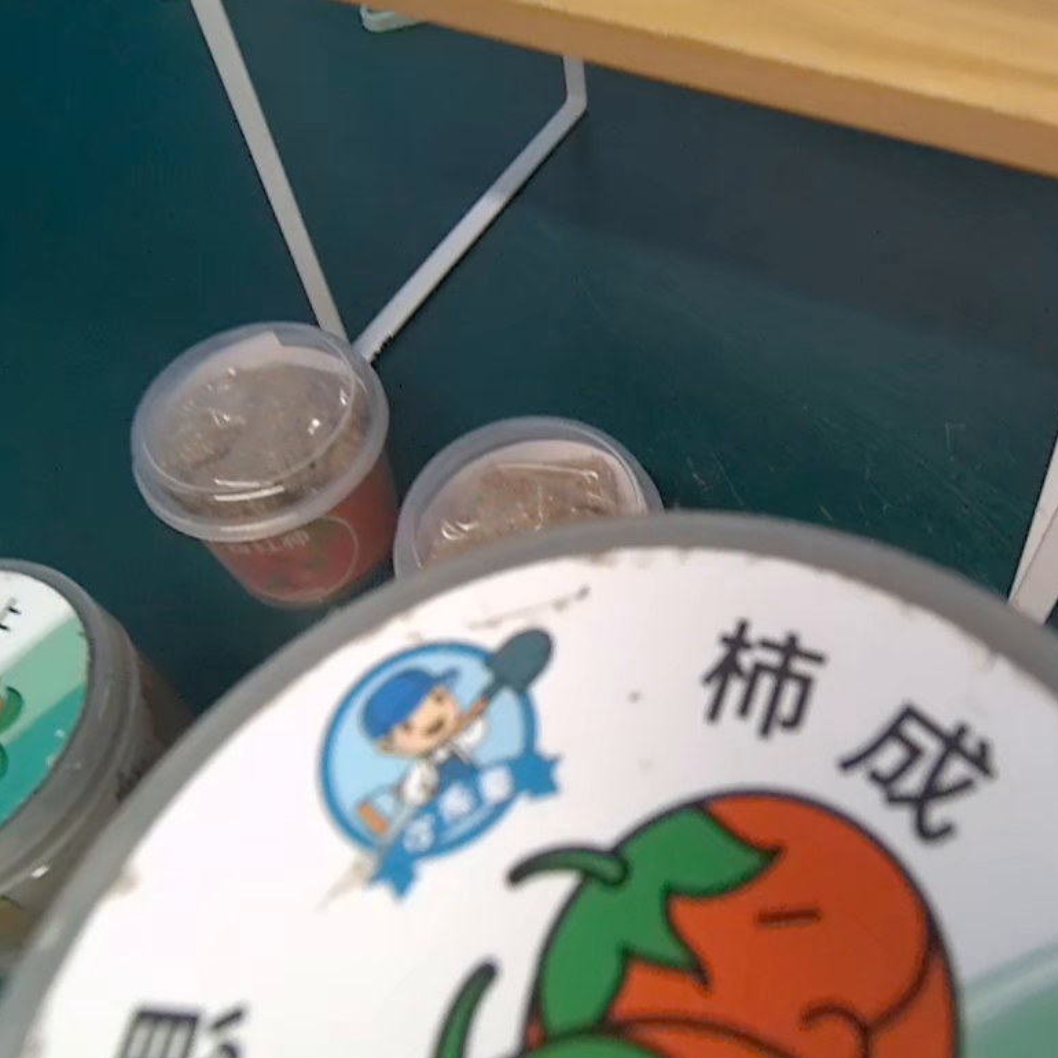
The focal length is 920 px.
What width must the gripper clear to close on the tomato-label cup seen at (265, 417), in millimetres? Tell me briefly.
The breadth of the tomato-label cup seen at (265, 417) is about 78 mm.
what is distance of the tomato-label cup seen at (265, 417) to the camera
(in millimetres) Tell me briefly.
The distance between the lens and the tomato-label cup seen at (265, 417) is 312 mm.
